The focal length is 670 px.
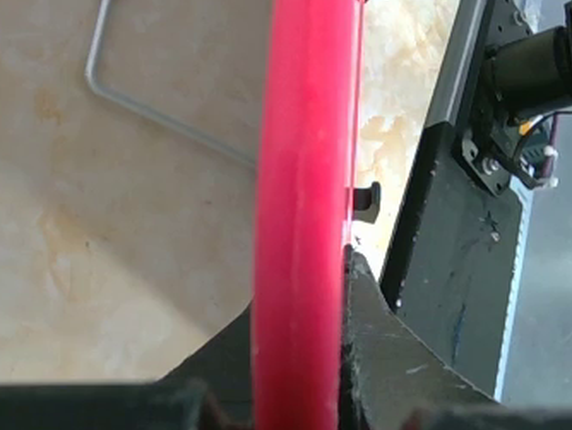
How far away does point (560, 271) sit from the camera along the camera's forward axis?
0.57 m

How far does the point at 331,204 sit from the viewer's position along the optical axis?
5.7 cm

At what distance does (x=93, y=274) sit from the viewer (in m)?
0.27

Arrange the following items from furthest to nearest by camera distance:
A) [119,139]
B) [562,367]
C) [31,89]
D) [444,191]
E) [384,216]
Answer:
[562,367] > [444,191] > [384,216] > [119,139] > [31,89]

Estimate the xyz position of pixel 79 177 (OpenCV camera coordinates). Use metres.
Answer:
(-0.082, -0.015, 0.267)

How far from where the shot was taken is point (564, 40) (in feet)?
1.46

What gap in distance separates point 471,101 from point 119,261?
315 mm

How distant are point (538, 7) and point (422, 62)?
0.26m

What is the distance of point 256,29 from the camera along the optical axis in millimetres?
353

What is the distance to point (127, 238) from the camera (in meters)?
0.28

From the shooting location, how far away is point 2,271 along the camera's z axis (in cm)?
24.1

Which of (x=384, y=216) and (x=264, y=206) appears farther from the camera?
(x=384, y=216)

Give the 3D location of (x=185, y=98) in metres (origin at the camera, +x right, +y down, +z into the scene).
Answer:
(-0.047, -0.054, 0.312)

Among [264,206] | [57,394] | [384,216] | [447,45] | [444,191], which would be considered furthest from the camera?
[447,45]

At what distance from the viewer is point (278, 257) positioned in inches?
2.21

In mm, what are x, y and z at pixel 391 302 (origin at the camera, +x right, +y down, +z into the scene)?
(62, 51, 392)

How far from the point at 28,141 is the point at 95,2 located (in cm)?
7.1

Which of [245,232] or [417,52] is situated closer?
[245,232]

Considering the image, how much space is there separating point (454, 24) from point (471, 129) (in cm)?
10.2

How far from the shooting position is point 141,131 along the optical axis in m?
0.29

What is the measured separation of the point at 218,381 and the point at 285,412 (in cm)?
2.6

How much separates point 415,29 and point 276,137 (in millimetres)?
439

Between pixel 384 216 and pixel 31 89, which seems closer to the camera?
pixel 31 89
